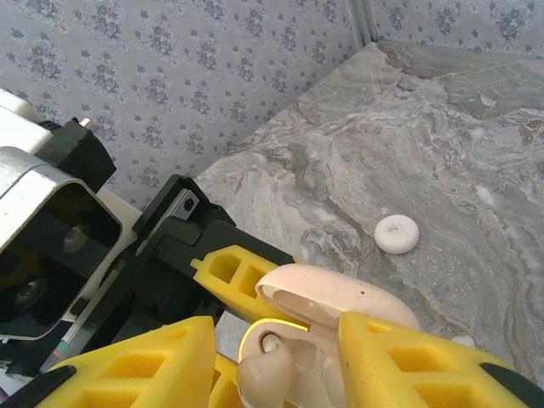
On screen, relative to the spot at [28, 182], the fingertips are lower.
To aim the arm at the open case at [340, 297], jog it 1.9 cm right and 0.6 cm up.
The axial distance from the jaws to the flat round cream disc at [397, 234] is 25.5 cm.
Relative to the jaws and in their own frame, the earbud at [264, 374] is 0.4 cm left, 1.4 cm down and 0.4 cm back.
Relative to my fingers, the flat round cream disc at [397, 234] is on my right.
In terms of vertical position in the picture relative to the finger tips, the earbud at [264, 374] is further down.
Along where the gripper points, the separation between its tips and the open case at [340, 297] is 0.7 cm.
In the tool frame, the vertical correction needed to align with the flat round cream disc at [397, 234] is 11.9 cm down.
